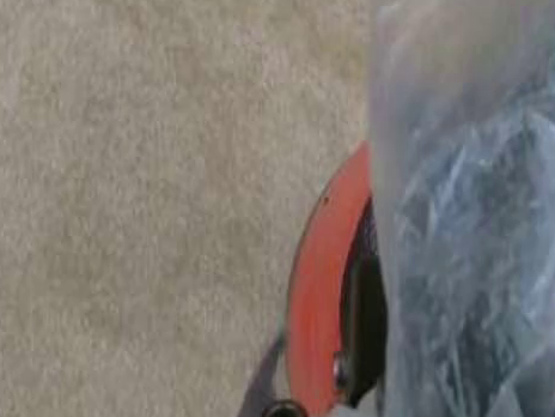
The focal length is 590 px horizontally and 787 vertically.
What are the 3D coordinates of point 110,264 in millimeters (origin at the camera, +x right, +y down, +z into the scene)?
(-114, 29, 432)

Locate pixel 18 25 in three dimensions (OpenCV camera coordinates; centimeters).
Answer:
(-18.4, -9.8, 46.4)

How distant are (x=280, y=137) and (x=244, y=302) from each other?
11.1 centimetres

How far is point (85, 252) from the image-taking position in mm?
430

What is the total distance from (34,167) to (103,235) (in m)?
0.058

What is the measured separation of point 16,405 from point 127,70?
19.7 cm

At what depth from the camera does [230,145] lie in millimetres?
481

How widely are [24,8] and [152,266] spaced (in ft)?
0.563

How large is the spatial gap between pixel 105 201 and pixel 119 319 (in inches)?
2.56

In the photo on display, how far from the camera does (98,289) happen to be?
42.6 centimetres

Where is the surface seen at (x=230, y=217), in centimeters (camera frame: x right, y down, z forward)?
(-3.5, 0.5, 46.4)

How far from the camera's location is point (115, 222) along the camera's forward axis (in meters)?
0.441

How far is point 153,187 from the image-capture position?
0.456m

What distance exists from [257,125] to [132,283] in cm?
13.9

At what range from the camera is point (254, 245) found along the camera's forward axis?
462 millimetres

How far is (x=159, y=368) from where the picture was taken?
1.382ft

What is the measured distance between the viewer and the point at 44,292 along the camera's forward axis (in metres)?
0.417

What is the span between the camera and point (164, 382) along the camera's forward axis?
419 mm

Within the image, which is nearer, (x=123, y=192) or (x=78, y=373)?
(x=78, y=373)
